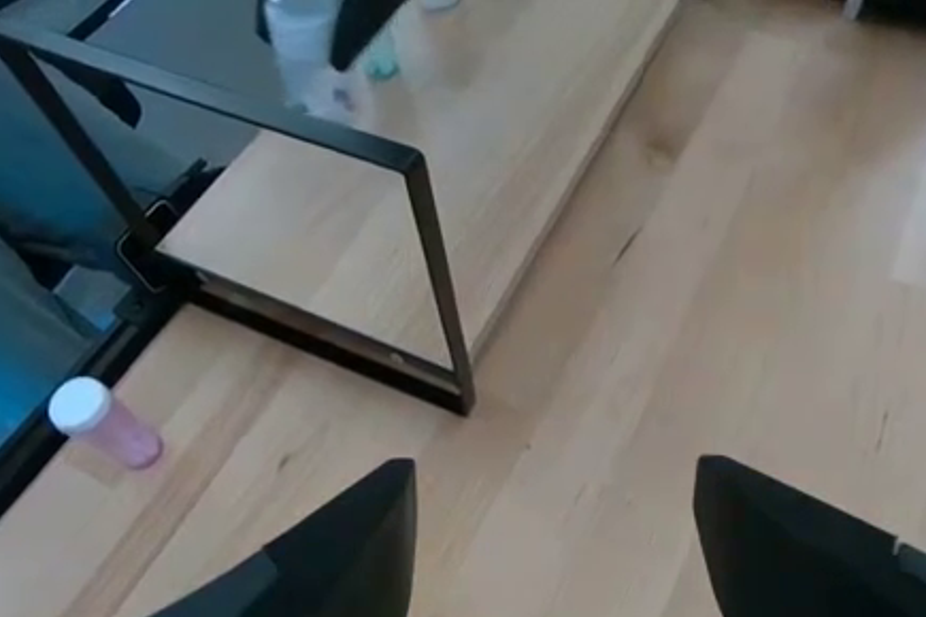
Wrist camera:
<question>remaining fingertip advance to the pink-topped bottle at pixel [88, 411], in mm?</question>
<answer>200 millimeters</answer>
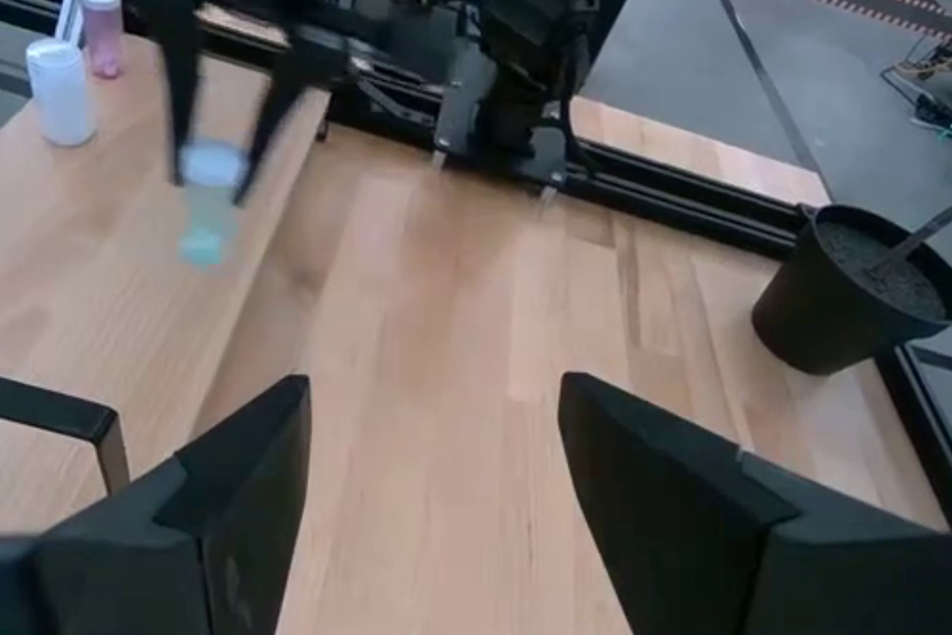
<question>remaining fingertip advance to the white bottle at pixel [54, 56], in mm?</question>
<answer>313 millimeters</answer>
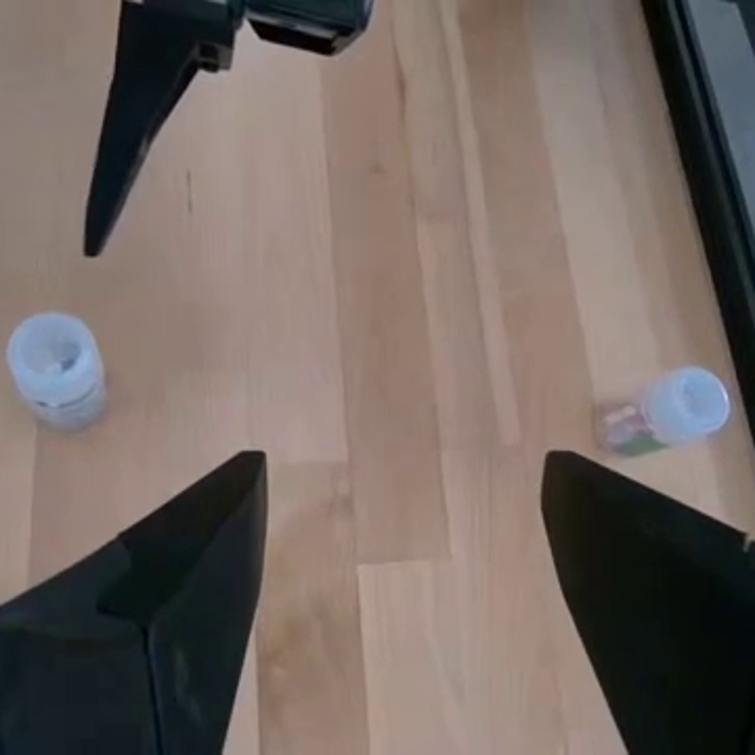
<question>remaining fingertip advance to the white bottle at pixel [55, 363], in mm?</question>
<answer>139 millimeters</answer>
